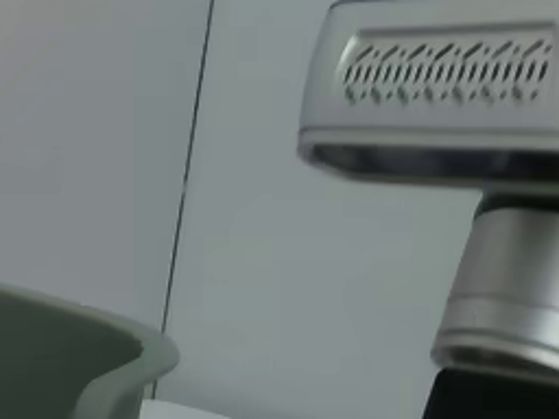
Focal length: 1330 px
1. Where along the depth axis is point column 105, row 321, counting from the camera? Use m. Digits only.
0.374
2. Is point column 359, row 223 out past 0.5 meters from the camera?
yes
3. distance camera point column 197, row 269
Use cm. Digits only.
99.7
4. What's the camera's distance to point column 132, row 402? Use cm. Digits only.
32.5
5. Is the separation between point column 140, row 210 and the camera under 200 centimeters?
yes
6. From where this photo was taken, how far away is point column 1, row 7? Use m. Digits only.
0.725
